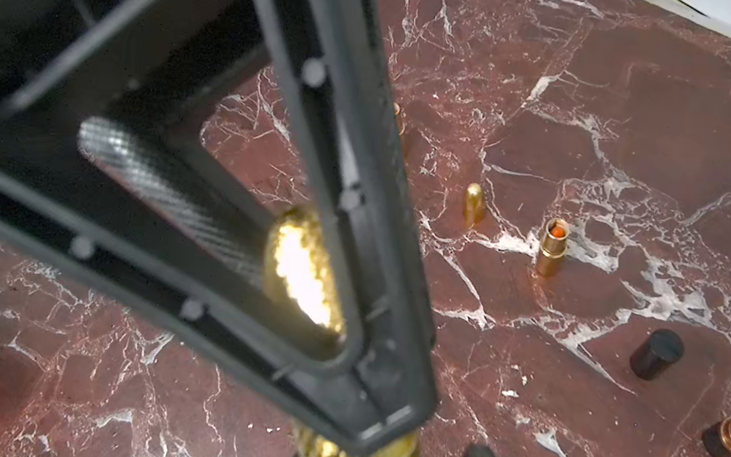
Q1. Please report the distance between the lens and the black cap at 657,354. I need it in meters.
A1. It's roughly 0.308 meters from the lens.

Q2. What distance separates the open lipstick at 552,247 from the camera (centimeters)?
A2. The open lipstick at 552,247 sits about 35.0 centimeters away.

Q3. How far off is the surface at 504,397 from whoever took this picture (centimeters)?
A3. The depth is 35.5 centimeters.

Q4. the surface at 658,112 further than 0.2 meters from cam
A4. yes

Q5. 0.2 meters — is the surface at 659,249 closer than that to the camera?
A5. no

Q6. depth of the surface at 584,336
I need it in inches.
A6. Approximately 14.3 inches.

